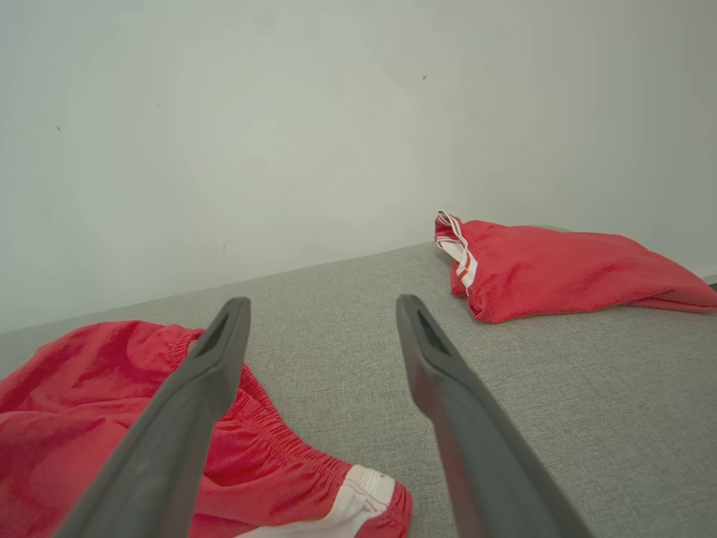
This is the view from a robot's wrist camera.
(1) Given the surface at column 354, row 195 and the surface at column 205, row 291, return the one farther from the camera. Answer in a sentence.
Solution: Ranking the surface at column 354, row 195 and the surface at column 205, row 291 by depth, the farther comes out as the surface at column 354, row 195.
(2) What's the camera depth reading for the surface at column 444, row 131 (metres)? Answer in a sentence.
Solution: The camera sees the surface at column 444, row 131 at a depth of 0.627 m.
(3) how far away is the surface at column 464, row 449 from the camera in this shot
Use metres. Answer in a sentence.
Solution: From the viewpoint of this photo, the surface at column 464, row 449 is 0.065 m away.
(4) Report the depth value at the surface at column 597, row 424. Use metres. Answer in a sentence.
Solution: From the lens, the surface at column 597, row 424 is about 0.216 m away.
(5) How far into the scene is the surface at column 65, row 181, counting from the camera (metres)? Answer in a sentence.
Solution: The estimated depth of the surface at column 65, row 181 from the camera is 0.572 m.
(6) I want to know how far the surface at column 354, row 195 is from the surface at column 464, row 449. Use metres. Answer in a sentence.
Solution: The real-world distance between the surface at column 354, row 195 and the surface at column 464, row 449 is approximately 0.601 m.
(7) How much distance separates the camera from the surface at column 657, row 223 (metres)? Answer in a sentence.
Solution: The z-distance from the camera to the surface at column 657, row 223 is 0.737 m.
